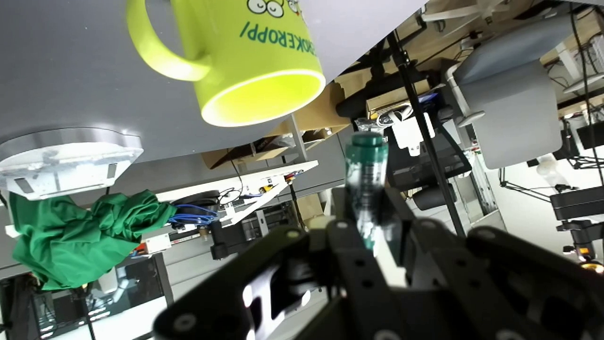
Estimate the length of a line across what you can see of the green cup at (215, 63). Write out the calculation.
Physical span ≈ 10.0 cm
Opposite edges: (146, 63), (320, 63)
Span in the image = 320 − 146 = 174 px
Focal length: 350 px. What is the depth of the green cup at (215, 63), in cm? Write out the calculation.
Distance from the camera = focal length × physical span ÷ span in the image = 350 × 10.0 ÷ 174 = 20.1 cm
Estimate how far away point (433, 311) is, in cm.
8.8
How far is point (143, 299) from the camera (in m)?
2.686
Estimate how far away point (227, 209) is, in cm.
175.1
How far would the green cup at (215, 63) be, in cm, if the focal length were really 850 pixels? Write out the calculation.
Distance from the camera = focal length × physical span ÷ span in the image = 850 × 10.0 ÷ 174 = 48.9 cm
